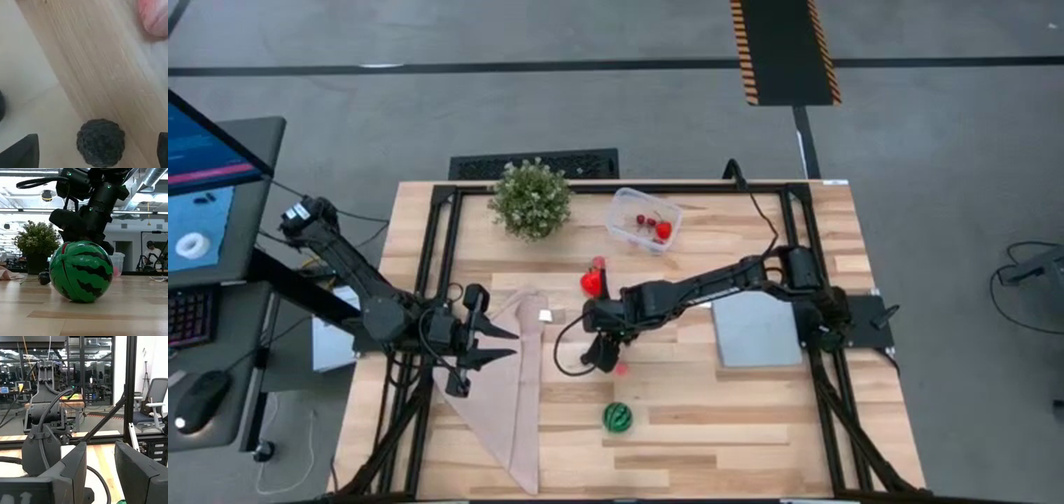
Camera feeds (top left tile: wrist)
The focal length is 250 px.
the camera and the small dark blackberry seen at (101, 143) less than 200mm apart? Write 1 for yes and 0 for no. 1
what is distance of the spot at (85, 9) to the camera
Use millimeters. About 133mm
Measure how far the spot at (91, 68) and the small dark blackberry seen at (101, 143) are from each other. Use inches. About 1.5in
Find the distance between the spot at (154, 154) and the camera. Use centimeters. About 12.4cm
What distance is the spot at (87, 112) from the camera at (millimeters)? About 130mm
